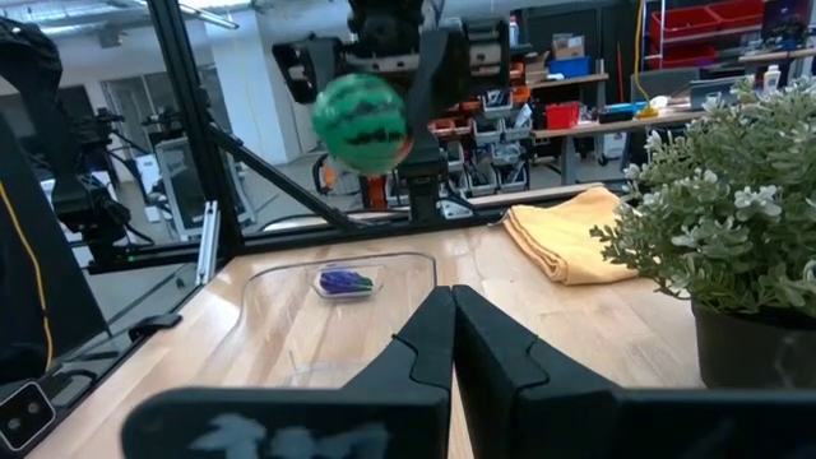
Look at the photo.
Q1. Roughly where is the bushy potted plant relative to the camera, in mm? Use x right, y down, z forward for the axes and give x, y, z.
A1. 169, 2, 229

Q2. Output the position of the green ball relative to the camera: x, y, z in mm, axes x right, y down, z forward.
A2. -30, -66, 239

